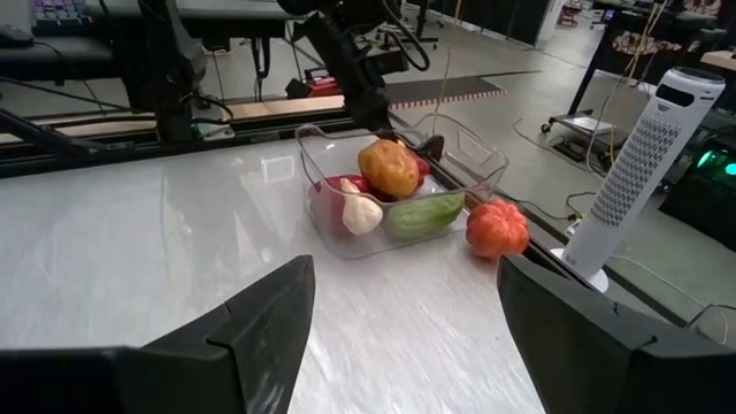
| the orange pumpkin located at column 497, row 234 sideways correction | right 146 millimeters |
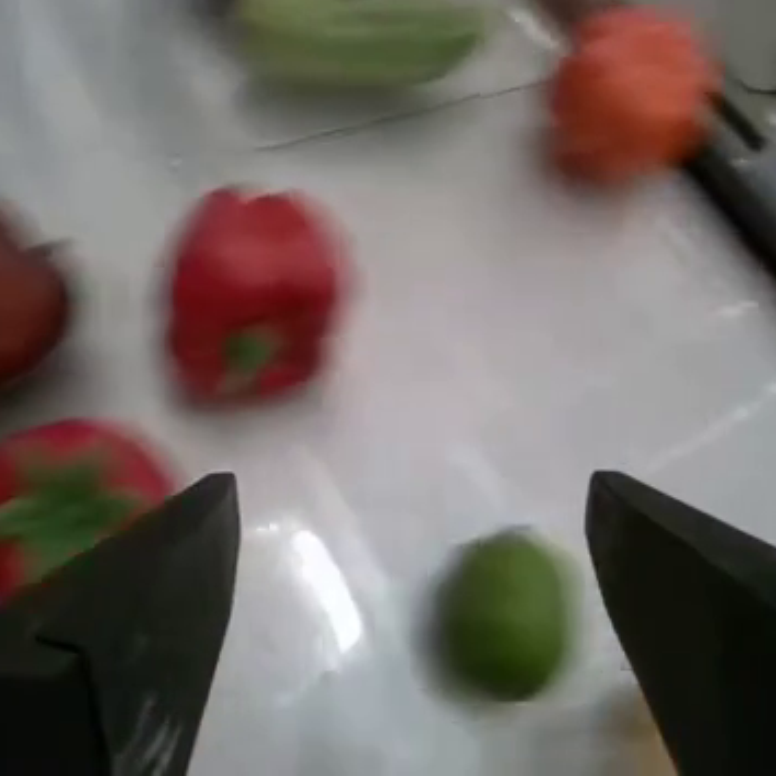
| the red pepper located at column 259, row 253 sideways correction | left 40 millimeters |
